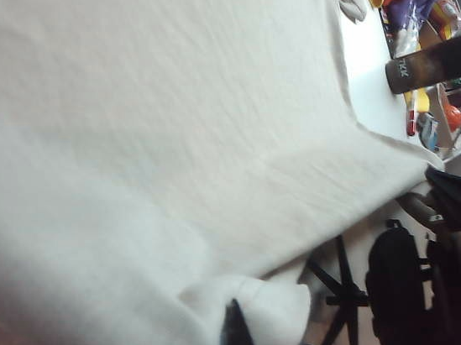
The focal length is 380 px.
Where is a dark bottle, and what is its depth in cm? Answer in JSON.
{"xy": [440, 64], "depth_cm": 67.9}
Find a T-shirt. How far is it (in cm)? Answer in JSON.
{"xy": [146, 127], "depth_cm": 22.2}
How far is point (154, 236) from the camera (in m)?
0.197
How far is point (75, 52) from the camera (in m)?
0.194
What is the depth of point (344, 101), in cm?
51.3
